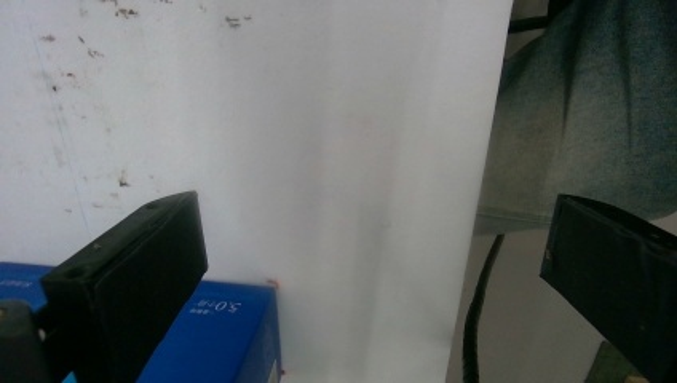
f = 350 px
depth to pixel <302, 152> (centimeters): 23.4
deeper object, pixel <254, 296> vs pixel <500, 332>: pixel <500, 332>
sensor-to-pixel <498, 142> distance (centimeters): 34.2
